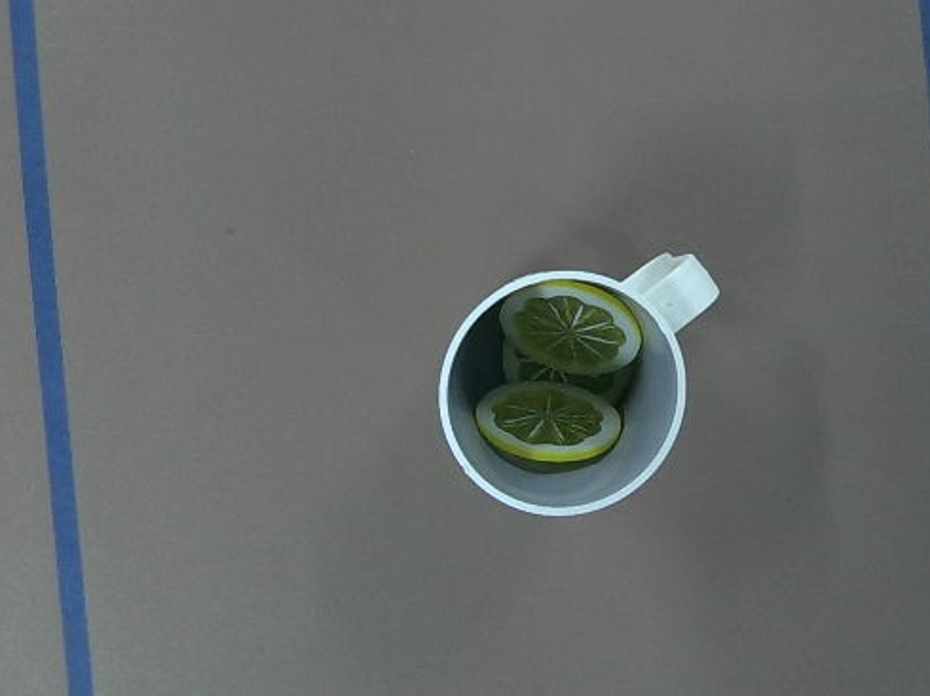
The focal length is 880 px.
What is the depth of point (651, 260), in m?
0.39
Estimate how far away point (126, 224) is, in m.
0.38
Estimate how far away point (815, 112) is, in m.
0.40
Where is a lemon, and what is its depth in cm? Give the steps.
Position in the image: (568, 325)
Edges: (503, 328), (638, 328)
Span in pixels = 638 - 503 = 135 px
Actual span ≈ 5.7 cm
Distance from the camera = focal length × actual span / span in pixels = 880 × 5.7 / 135 = 37.2 cm
